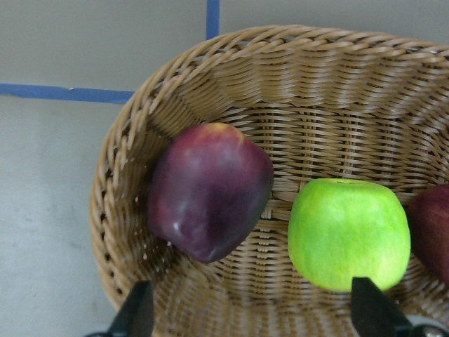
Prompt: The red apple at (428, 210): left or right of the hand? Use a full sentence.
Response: The red apple at (428, 210) is positioned to the gripper's right.

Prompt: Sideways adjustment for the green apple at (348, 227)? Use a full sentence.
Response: The arm's lateral step to align the jaws with the green apple at (348, 227) is 2.5 inches to the right.

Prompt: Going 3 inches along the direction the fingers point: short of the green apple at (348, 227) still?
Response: no

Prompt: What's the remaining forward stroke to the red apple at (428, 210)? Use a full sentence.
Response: Projected onto the approach axis, the distance from the fingertips to the red apple at (428, 210) comes to 3.3 inches.

